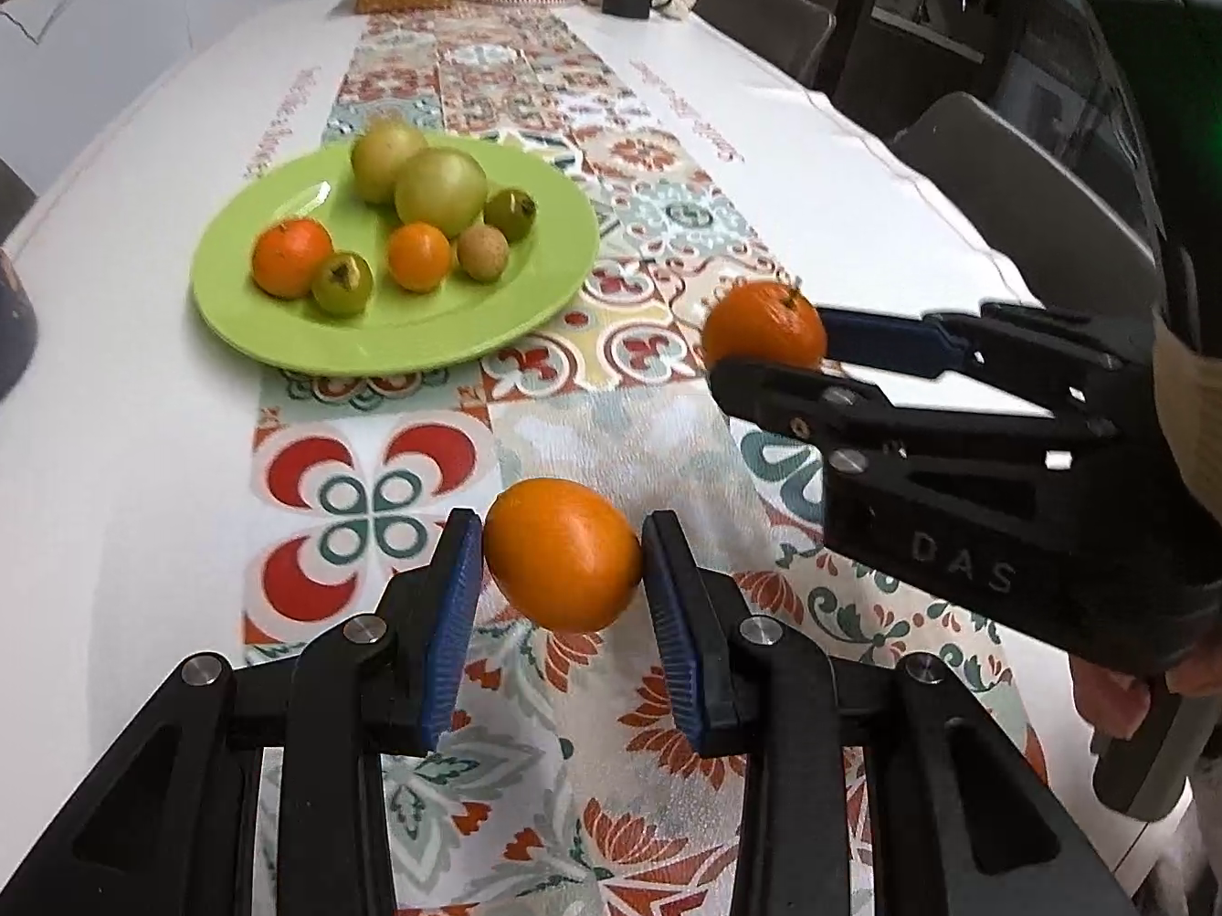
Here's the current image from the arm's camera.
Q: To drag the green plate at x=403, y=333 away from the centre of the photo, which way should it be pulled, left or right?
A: Left.
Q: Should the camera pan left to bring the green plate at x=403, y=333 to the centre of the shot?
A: Yes.
